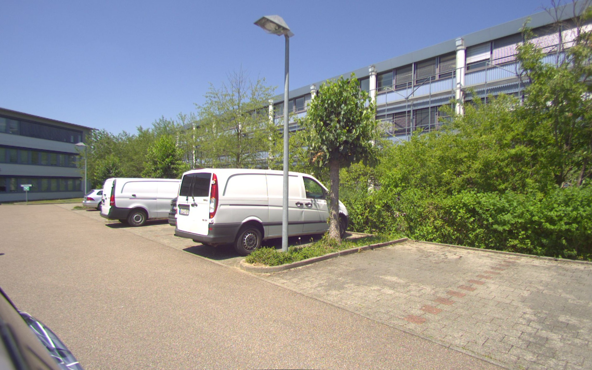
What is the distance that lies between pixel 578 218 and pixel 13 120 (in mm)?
47225

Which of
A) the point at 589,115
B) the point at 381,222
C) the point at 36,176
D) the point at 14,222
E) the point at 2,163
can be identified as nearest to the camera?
the point at 589,115

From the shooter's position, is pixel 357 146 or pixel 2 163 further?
pixel 2 163

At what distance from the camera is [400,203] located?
9264 mm

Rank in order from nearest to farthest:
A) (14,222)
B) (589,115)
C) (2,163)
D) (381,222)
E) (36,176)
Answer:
(589,115) → (381,222) → (14,222) → (2,163) → (36,176)

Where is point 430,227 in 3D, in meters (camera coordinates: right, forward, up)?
(3.68, 8.13, -1.12)

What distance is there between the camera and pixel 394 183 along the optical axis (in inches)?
419

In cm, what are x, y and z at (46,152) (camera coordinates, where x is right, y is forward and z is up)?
(-3070, 3851, 381)

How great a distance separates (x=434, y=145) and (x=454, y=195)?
8.12 feet

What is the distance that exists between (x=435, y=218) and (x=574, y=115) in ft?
11.8

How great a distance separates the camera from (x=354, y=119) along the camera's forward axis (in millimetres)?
6766

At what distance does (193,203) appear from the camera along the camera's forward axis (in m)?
6.56

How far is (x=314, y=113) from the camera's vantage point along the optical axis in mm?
6938

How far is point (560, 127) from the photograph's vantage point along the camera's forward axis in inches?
326

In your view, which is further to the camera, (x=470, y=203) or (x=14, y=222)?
(x=14, y=222)

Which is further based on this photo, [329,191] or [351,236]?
[351,236]

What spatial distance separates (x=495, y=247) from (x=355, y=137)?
4.44m

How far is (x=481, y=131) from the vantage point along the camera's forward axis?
826cm

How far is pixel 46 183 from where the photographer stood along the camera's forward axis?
127 ft

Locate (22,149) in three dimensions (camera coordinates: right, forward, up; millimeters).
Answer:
(-31029, 35511, 3830)

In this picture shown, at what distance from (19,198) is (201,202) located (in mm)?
41154

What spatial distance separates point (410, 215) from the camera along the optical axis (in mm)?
8927

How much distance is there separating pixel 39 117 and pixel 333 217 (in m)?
42.9
